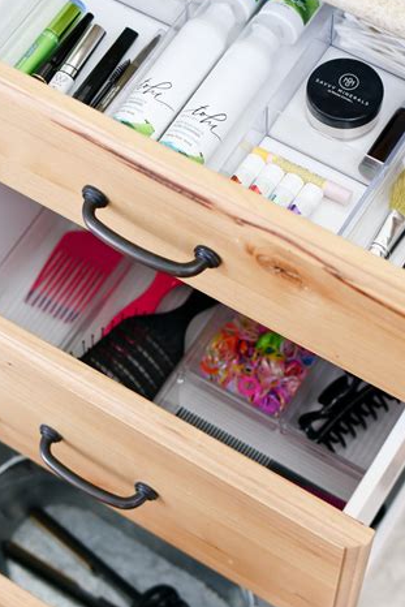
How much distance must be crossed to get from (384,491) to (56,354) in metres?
0.32

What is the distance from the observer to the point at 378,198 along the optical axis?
0.89 meters

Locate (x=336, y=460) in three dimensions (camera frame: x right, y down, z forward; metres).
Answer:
(0.12, 0.14, 1.10)

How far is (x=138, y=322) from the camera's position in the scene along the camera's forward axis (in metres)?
1.14

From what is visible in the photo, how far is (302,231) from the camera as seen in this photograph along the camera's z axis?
76 cm

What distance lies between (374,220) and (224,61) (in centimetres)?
16

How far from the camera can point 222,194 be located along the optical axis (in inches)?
30.1

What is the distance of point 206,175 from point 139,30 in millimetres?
243

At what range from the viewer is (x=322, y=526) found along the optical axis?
0.81 metres

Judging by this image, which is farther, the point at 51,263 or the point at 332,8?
the point at 51,263

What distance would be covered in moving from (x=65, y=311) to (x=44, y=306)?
0.02 m

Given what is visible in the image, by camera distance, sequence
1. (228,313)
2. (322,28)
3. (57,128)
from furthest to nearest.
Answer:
(228,313) > (322,28) > (57,128)

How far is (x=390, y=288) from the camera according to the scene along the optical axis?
2.43 feet

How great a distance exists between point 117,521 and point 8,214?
424mm

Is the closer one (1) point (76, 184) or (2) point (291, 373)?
(1) point (76, 184)

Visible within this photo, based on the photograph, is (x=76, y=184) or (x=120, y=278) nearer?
(x=76, y=184)

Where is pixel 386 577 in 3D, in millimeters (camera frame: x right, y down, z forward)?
(217, 323, 1444)

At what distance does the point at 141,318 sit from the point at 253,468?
342 mm

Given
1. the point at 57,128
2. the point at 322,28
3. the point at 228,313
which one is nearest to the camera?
the point at 57,128

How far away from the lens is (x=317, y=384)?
3.76 feet

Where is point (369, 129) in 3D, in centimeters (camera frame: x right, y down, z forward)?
(13, -13, 93)

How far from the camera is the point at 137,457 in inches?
35.5

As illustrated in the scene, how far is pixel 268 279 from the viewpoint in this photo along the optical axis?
0.81 metres
